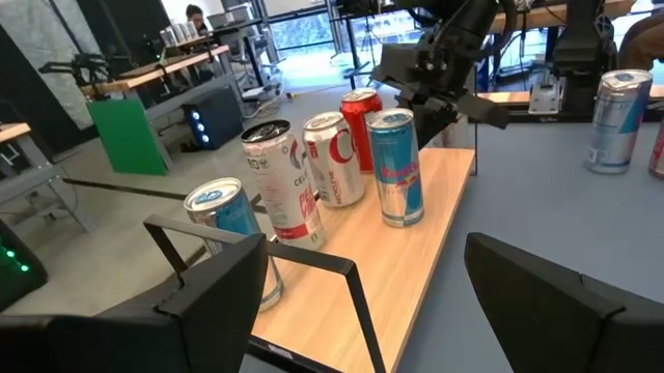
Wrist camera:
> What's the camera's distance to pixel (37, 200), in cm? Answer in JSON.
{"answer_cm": 267.2}
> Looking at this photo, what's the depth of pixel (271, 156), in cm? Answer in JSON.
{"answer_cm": 33.3}
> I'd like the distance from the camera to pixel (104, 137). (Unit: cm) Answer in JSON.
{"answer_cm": 288.0}
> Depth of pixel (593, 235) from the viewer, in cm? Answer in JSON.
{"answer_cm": 39.3}
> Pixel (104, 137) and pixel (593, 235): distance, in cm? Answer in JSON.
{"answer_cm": 342.8}
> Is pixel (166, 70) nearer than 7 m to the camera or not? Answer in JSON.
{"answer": true}
